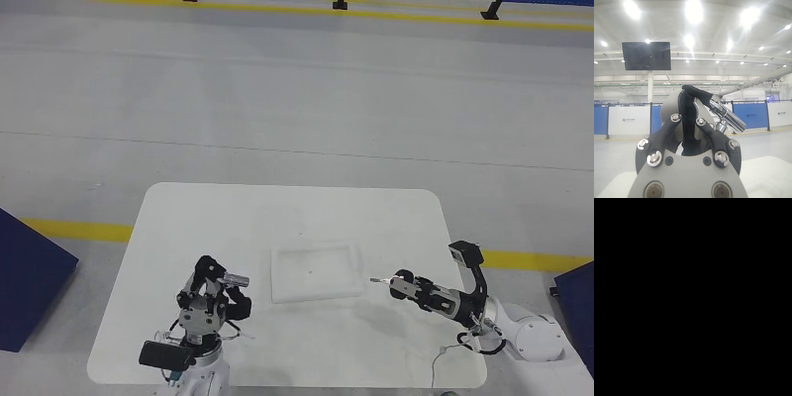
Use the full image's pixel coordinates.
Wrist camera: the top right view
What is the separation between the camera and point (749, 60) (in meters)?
5.09

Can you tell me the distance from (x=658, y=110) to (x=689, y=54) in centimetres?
317.5

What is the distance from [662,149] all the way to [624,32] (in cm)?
520.6

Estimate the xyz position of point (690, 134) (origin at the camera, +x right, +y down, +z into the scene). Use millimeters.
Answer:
(-3, 44, 109)

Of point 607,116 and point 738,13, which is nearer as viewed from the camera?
point 607,116

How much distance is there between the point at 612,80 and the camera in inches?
193.61

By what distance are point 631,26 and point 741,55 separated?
5334 mm

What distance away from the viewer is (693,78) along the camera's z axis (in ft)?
20.04

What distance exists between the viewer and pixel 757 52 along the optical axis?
4.91m

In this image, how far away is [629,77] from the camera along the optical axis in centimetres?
499.9

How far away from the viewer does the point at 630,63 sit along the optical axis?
10.558 feet

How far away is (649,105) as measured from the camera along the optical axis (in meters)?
3.10

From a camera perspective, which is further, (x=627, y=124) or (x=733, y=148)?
(x=627, y=124)

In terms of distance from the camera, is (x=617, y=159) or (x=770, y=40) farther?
(x=770, y=40)

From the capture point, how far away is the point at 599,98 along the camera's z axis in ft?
16.03

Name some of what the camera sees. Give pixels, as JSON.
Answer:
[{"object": "padlock", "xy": [728, 116]}]

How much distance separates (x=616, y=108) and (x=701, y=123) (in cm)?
383.7

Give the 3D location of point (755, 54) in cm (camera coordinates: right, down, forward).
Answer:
(351.6, -249.9, 499.7)
